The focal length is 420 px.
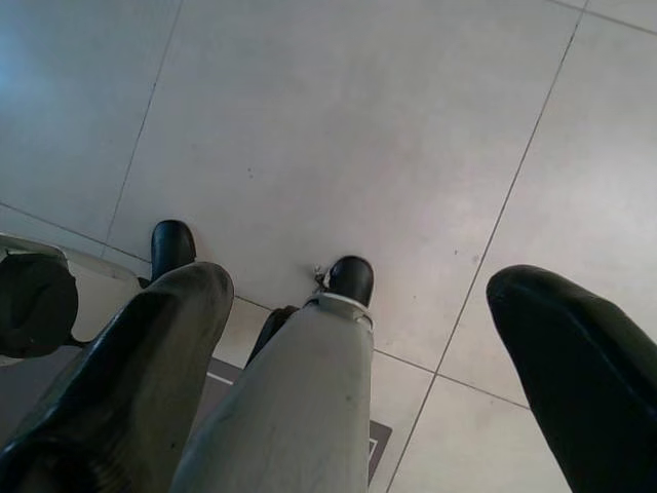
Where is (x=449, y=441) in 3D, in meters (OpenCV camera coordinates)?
(0.185, 0.306, 0.637)

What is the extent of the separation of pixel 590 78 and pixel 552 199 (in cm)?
17.3

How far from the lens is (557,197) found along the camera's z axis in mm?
591

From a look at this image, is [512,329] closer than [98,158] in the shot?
Yes

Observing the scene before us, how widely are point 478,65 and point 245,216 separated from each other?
0.400 m

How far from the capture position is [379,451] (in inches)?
25.20

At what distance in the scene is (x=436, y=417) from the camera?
25.01 inches

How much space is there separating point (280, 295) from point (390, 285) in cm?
16.8

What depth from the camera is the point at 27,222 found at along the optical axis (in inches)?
26.15

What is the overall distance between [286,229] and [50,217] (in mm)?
382

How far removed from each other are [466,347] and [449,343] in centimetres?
2.7

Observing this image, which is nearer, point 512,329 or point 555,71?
point 512,329

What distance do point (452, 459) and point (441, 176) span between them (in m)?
0.433

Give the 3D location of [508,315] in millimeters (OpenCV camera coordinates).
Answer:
(41, 17, 95)

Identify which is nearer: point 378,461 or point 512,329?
point 512,329

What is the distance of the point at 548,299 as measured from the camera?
80 mm

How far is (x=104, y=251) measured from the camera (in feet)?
2.167

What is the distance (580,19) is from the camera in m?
0.571

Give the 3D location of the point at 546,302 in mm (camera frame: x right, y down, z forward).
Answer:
(42, 12, 81)

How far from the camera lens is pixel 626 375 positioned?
2.41 inches

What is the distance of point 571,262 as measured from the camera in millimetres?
595
